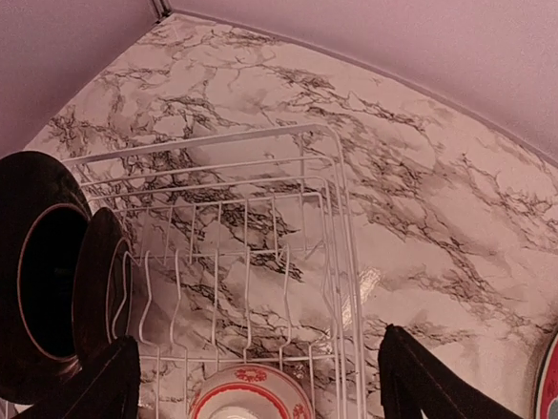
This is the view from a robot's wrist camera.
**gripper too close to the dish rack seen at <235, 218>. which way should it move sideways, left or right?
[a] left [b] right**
b

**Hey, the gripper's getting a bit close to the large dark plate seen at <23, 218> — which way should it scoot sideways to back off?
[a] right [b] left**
a

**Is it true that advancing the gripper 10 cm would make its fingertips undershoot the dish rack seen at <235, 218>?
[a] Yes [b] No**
a

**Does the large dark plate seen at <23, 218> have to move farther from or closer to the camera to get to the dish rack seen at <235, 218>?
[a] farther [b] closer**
a

